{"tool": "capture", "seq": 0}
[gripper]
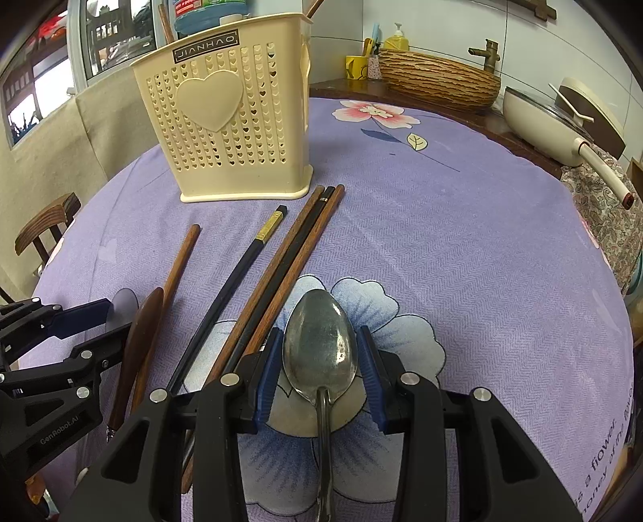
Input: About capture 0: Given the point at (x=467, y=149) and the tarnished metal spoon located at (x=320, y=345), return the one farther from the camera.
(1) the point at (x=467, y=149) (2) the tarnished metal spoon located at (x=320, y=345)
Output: 1
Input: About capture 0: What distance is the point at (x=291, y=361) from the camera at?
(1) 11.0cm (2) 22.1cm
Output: 1
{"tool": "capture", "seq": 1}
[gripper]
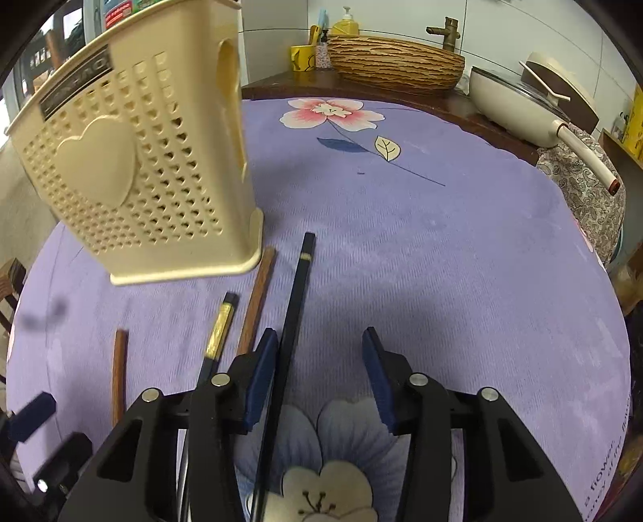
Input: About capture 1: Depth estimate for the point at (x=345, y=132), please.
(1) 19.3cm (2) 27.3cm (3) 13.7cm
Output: 2
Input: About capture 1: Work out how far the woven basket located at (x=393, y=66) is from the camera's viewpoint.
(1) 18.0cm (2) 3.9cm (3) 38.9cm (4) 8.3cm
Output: 3
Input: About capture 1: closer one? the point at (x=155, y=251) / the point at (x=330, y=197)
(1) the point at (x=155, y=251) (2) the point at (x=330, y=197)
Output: 1
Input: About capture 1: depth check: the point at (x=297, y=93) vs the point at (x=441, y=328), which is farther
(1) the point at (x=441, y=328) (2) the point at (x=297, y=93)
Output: 2
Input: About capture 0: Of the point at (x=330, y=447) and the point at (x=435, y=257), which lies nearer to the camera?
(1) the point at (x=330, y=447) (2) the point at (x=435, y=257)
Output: 1
